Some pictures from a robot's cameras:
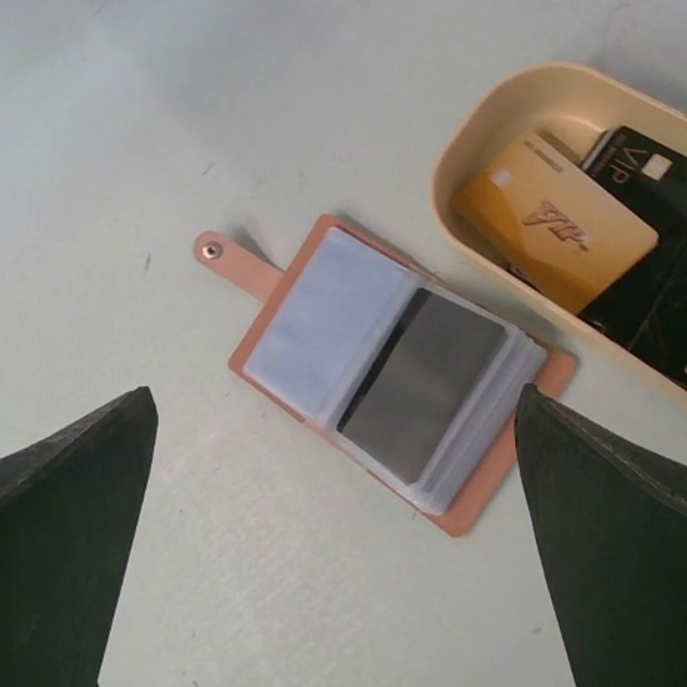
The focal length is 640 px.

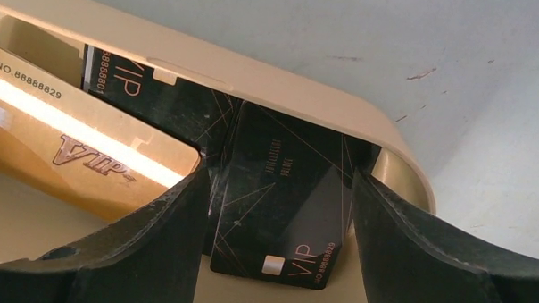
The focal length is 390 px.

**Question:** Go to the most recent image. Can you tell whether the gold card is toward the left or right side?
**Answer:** Left.

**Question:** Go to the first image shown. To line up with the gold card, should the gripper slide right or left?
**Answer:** Right.

